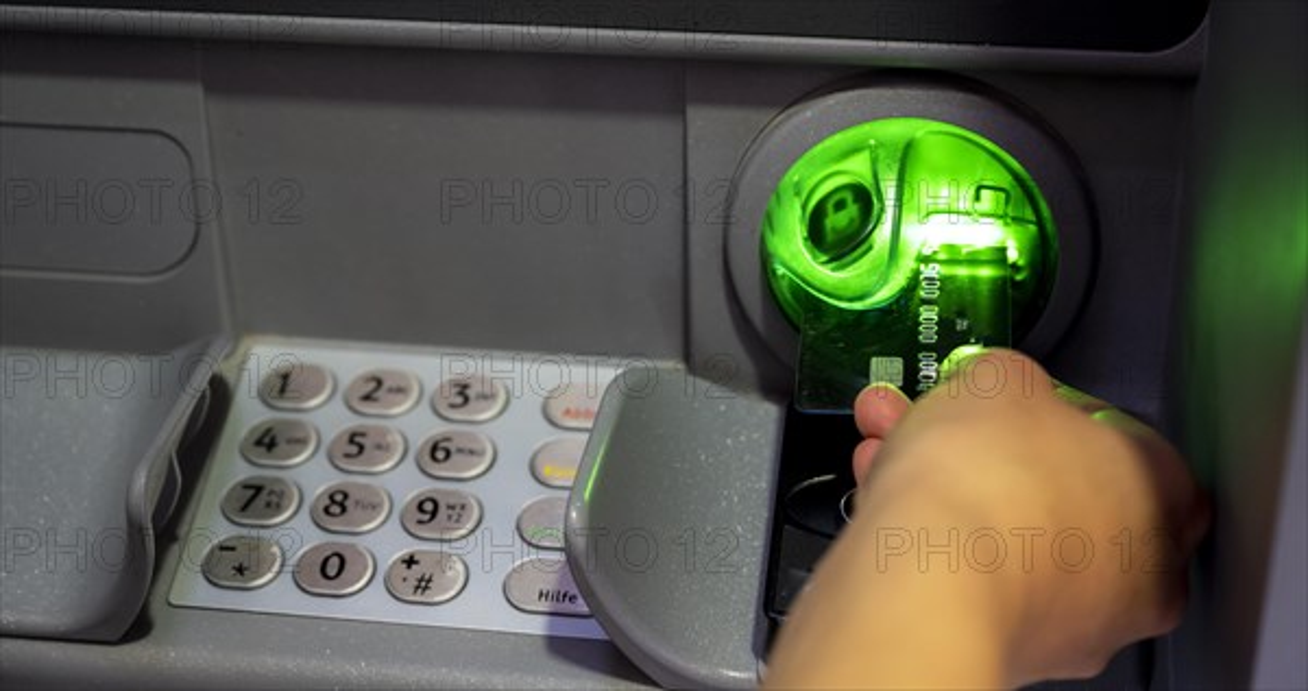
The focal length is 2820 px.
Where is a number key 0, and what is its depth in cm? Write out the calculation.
Position in the image: (334, 570)
Opposite edges: (295, 574), (373, 565)
Apparent size = √((373 − 295)² + (574 − 565)²) = 79 px
True size ≈ 2.3 cm
Depth = focal length × true size / apparent size = 2820 × 2.3 / 79 = 82.1 cm
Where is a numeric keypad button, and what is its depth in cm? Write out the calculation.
Position in the image: (349, 506)
Opposite edges: (310, 511), (389, 504)
Apparent size = √((389 − 310)² + (511 − 504)²) = 79 px
True size ≈ 2.4 cm
Depth = focal length × true size / apparent size = 2820 × 2.4 / 79 = 85.7 cm
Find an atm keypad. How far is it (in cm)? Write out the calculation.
Position in the image: (397, 487)
Opposite edges: (197, 508), (576, 474)
Apparent size = √((576 − 197)² + (508 − 474)²) = 381 px
True size ≈ 11.4 cm
Depth = focal length × true size / apparent size = 2820 × 11.4 / 381 = 84.4 cm
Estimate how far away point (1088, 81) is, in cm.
80.3
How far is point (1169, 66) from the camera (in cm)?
78.7
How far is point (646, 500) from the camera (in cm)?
81.9
